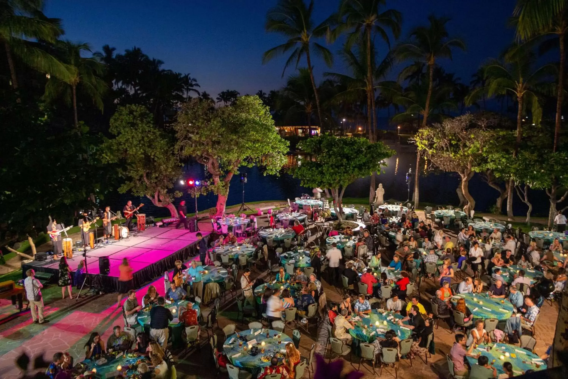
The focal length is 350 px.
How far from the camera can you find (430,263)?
11.6 m

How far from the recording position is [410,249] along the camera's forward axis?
12875mm

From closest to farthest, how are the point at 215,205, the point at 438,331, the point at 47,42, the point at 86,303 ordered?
the point at 438,331 < the point at 86,303 < the point at 47,42 < the point at 215,205

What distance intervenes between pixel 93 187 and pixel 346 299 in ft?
20.0

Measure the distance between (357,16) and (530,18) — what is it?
12498 mm

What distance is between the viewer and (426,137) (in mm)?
22391

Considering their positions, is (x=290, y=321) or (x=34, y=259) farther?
(x=34, y=259)

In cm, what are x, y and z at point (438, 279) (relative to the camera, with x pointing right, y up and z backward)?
(523, -306, -1191)

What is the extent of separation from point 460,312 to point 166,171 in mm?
15101

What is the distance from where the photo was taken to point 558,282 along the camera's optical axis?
10.0 m

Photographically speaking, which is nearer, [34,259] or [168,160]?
[34,259]

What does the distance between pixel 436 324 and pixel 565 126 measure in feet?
63.2

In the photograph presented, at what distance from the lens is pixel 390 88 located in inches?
1070

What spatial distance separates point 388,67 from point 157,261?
69.5ft

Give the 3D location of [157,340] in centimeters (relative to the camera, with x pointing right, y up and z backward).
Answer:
(-273, -325, -757)

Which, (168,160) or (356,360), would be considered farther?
(168,160)

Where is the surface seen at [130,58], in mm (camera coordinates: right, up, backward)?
(-20097, 17076, -46000)

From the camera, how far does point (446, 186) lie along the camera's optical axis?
48.5 m

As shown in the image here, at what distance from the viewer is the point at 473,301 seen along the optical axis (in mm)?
9039

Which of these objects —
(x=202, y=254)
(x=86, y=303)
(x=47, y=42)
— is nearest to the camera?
(x=86, y=303)

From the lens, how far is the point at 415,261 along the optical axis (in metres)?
11.7

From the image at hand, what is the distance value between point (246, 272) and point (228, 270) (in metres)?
1.29

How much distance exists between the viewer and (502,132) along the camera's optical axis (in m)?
19.7
